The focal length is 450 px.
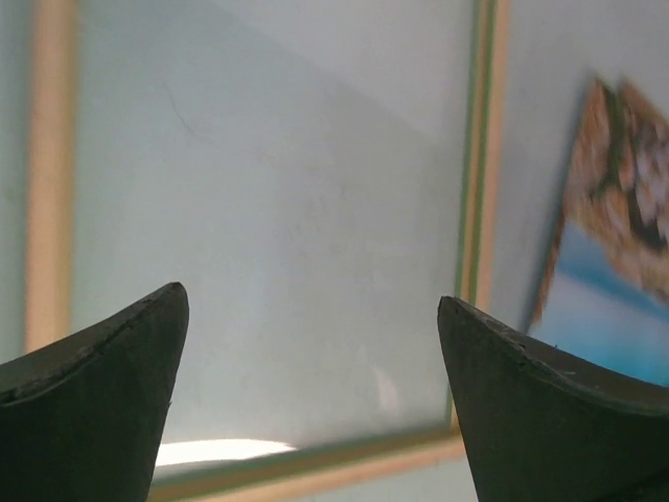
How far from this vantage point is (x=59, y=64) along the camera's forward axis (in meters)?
0.24

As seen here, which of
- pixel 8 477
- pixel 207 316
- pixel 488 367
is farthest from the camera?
pixel 207 316

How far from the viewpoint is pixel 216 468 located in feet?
0.98

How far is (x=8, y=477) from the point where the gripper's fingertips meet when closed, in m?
0.10

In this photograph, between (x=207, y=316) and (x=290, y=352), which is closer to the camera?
(x=207, y=316)

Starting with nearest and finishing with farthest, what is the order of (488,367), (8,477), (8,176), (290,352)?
(8,477) → (488,367) → (8,176) → (290,352)

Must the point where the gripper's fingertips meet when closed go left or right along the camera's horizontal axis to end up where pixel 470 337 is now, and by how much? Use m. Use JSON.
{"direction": "right", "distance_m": 0.044}

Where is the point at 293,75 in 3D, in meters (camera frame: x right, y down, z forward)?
(-0.029, -0.120, 0.307)

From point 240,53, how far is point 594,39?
37.8 cm

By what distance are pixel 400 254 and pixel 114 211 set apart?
212mm

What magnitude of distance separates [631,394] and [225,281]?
252mm

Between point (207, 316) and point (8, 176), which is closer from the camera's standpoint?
point (8, 176)

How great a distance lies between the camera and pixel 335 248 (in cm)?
33.3

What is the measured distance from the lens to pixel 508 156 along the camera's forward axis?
0.42m

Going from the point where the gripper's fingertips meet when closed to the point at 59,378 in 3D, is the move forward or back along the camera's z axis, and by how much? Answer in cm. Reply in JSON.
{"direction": "back", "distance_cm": 7.0}

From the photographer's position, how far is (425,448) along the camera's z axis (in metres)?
0.39

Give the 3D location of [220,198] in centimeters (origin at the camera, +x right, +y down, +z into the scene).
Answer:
(-7.4, -3.4, 28.8)

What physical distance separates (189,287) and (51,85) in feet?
0.45

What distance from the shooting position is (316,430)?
0.34 metres

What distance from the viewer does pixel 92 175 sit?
25.0cm

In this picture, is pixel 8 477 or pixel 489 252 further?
pixel 489 252

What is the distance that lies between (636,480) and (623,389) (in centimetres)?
1.6

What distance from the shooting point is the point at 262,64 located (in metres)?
0.30

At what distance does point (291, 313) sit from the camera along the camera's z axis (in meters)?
0.32

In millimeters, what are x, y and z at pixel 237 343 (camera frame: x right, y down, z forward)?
(-66, 63, 300)

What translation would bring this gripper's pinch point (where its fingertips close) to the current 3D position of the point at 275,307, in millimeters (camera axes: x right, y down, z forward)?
(-33, 21, 163)

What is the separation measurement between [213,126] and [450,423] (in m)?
0.32
